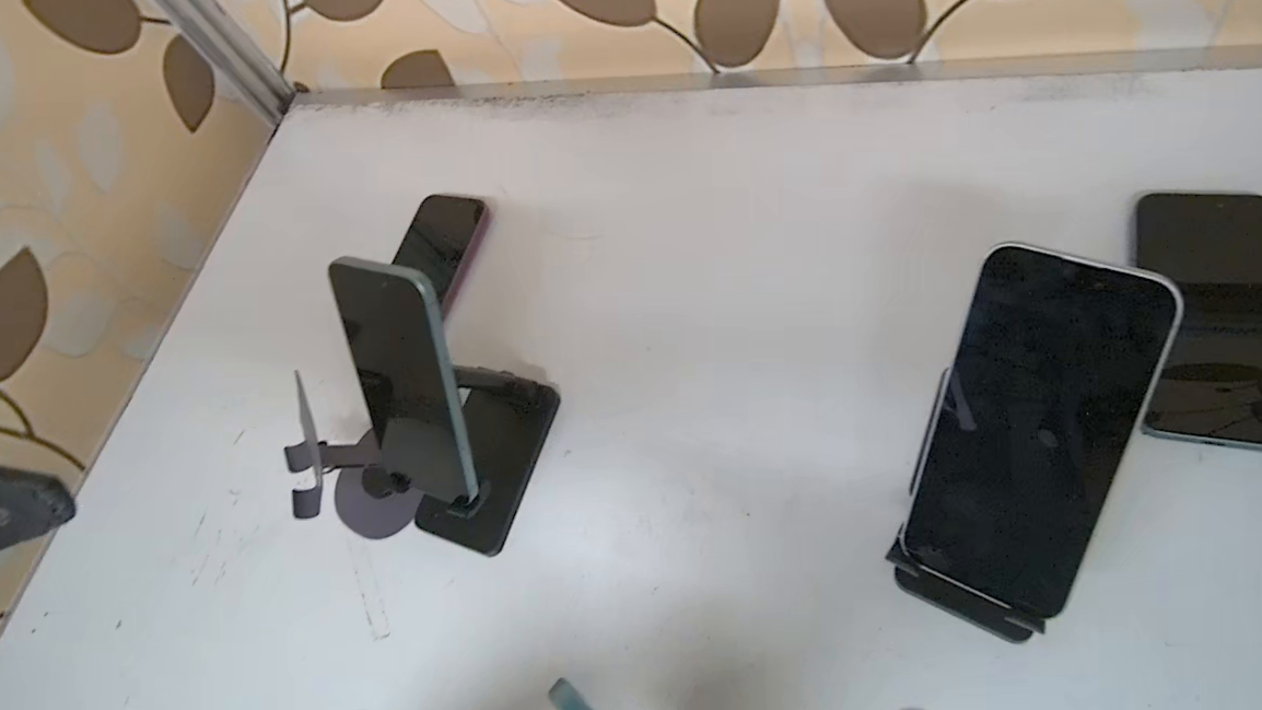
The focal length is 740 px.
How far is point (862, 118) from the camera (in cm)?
55.8
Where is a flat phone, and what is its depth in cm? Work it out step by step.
Location: (1217, 316)
Edge pixels: (1205, 193), (1222, 444)
Apparent span = √((1222 - 1205)² + (444 - 193)²) = 252 px
Real span ≈ 14.8 cm
Distance from the camera = focal length × real span / apparent span = 740 × 14.8 / 252 = 43.5 cm
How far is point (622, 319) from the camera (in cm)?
54.0
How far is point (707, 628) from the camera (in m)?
0.42
